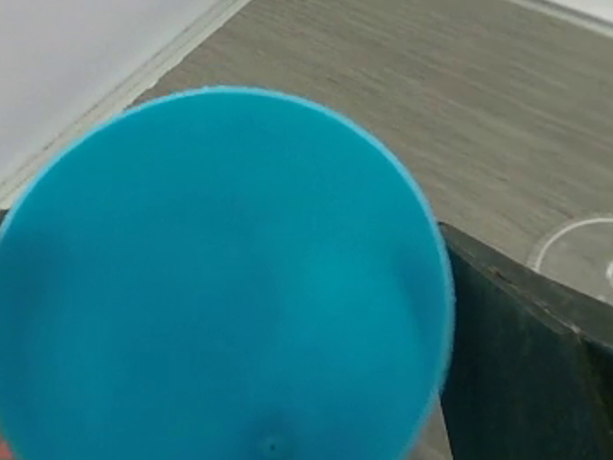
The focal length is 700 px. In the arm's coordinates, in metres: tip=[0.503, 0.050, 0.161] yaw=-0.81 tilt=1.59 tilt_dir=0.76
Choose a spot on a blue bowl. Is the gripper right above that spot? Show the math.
Blue bowl: at (215, 308)
Where the gripper would land: (215, 235)
Error right in the image ≈ -0.001 m
Error up in the image ≈ -0.014 m
Image right, in the arm's axes = (cos(yaw), sin(yaw)) = (cos(-0.81), sin(-0.81)) = (0.689, -0.724)
Image up, in the arm's axes = (-sin(yaw), cos(yaw)) = (0.724, 0.689)
Move = error right × image right + error up × image up = -0.001 × (0.689, -0.724) + (-0.014) × (0.724, 0.689) = (-0.011, -0.009) m
Target = tip + move = (0.503, 0.050) + (-0.011, -0.009) = (0.492, 0.041) m
Length of the move = √((-0.011)² + (-0.009)²) = 0.014 m
Lined up (within 0.02 m)? 0.014 < 0.02, so yes
